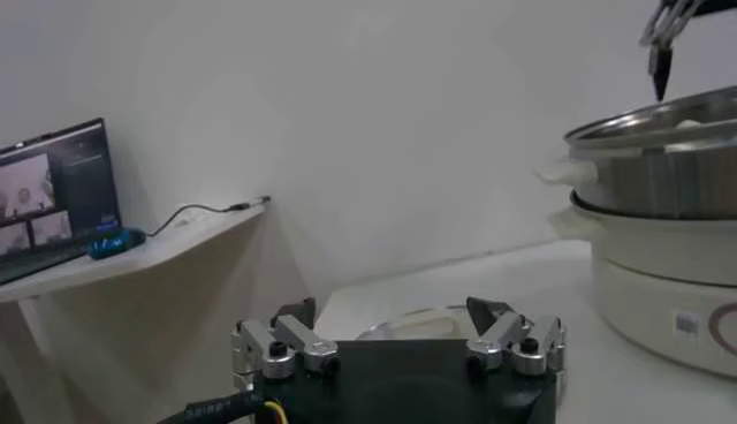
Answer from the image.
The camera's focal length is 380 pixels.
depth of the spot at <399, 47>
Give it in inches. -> ~26.8 in.
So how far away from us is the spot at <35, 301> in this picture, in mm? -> ~928 mm.
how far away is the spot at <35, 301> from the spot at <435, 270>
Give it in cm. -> ~97.7 cm.
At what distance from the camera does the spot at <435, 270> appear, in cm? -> ~73.0 cm.
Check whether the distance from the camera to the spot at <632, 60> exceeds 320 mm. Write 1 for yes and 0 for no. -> 1
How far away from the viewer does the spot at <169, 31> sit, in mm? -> ~736 mm.
